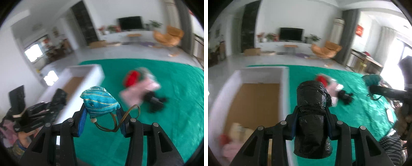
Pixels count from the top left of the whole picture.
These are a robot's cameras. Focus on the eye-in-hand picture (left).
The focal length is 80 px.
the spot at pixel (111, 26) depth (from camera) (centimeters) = 235
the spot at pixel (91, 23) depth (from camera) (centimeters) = 248
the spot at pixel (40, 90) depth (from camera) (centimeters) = 192
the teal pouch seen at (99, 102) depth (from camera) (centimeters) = 10
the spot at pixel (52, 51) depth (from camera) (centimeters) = 390
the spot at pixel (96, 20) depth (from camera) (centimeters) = 236
